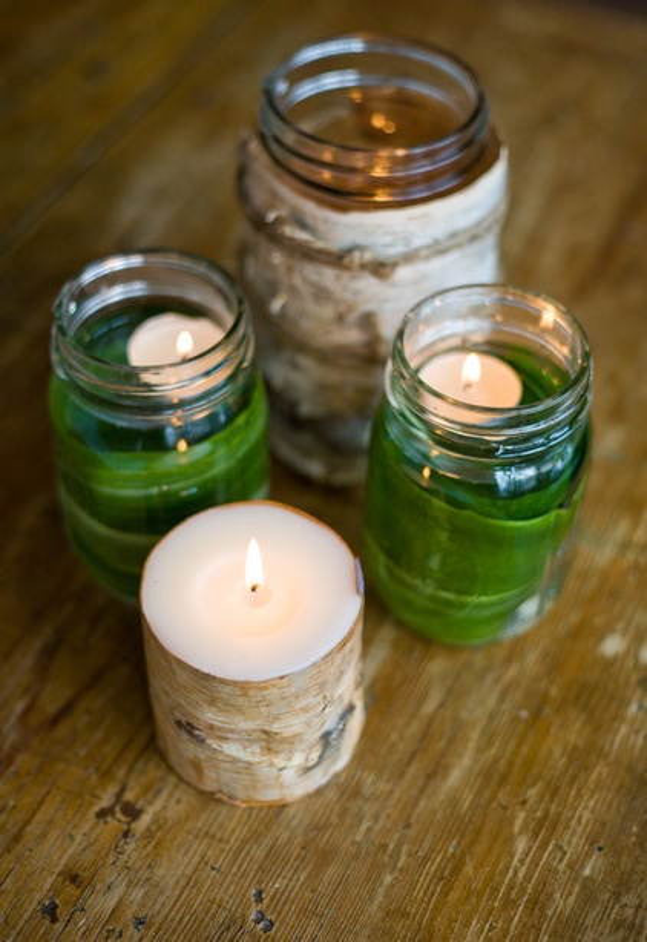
1. If I'm looking through this camera, how far away is the white pillar candle at [255, 652]?
56.0 cm
2. What's the camera's distance to the green candle in glass jar at [477, 464]?
59.0 cm
3. What's the additional depth of the threaded jar neck at [376, 120] compared with the point at [164, 643]?
13.2 cm
4. What's the distance from my viewpoint to the glass mason jar at [359, 227]?
62.5 cm
5. Based on this photo, what's the distance between the threaded jar neck at [376, 120] and the glass mason jar at [359, 227]?
8.5 cm
6. Does the point at [209, 441] lie beyond 100 cm of the camera?
no
7. i need the depth for the point at [36, 571]
66.3 cm
8. Where along the depth axis is the point at [417, 467], counting from the camera?
60.0 cm
